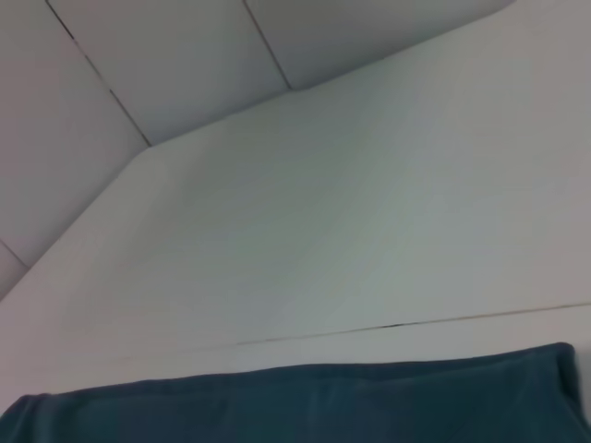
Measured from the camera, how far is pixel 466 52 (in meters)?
0.743

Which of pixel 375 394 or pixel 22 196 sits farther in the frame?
pixel 22 196

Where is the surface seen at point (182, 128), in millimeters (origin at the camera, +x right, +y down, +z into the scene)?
(-239, -193, 1135)

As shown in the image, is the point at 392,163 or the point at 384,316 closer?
the point at 384,316

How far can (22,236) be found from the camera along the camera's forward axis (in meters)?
0.958

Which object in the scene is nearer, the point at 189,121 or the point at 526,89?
the point at 526,89

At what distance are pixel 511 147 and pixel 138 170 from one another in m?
0.766

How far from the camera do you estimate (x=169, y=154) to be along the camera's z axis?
107.0 cm

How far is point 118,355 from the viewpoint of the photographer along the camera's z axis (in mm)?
568

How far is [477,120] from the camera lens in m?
0.583

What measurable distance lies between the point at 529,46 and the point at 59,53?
83.0cm

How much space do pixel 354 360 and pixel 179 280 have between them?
296 mm

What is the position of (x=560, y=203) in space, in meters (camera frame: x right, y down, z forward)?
(0.194, -0.015, 0.422)

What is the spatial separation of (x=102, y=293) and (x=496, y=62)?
56.1 centimetres

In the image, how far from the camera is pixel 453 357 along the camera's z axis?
0.356m

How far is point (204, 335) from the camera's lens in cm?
51.7

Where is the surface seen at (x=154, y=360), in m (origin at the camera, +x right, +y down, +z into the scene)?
(-0.137, 0.128, 0.527)

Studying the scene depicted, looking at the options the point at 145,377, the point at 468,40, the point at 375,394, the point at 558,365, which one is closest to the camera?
the point at 558,365

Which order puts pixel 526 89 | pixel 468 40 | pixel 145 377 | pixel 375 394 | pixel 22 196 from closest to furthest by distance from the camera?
1. pixel 375 394
2. pixel 145 377
3. pixel 526 89
4. pixel 468 40
5. pixel 22 196

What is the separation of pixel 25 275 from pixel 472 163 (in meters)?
0.741

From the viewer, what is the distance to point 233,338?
0.492m

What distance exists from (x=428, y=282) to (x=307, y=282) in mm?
121

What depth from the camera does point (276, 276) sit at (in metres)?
0.536
